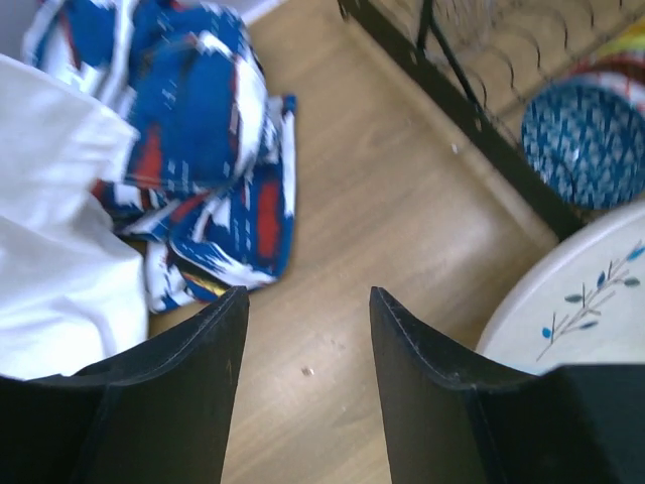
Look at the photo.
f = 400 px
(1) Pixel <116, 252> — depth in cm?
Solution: 37.4 cm.
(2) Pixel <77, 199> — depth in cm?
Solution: 23.3 cm.
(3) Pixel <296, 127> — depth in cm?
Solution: 45.6 cm.
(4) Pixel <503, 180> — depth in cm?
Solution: 40.6 cm.
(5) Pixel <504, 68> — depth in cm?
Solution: 41.4 cm.
